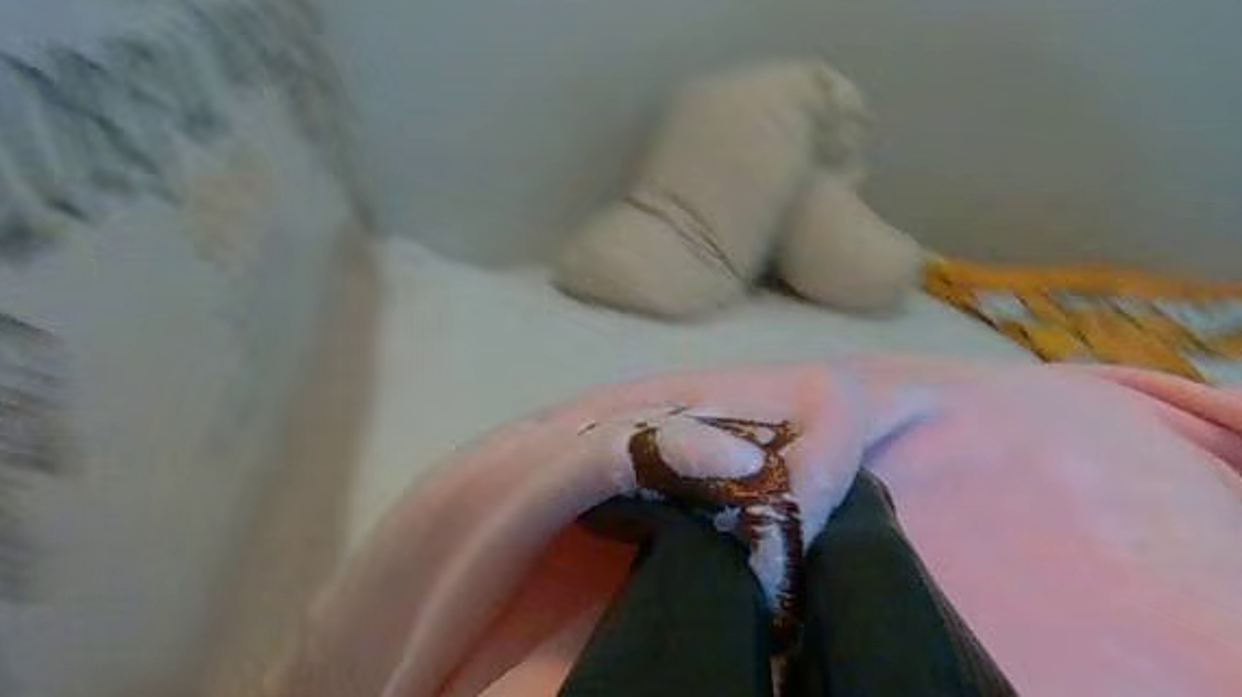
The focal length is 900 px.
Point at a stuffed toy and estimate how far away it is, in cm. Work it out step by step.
Location: (741, 194)
Endpoints: (731, 73), (741, 297)
Span in the image = √((741 - 731)² + (297 - 73)²) = 224 px
Actual span ≈ 27.2 cm
Depth = focal length · actual span / span in the image = 900 · 27.2 / 224 = 109.3 cm
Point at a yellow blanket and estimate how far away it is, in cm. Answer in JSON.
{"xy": [1197, 329], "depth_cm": 126.1}
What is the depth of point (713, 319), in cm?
105.2
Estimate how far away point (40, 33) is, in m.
0.333
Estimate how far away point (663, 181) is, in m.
1.079
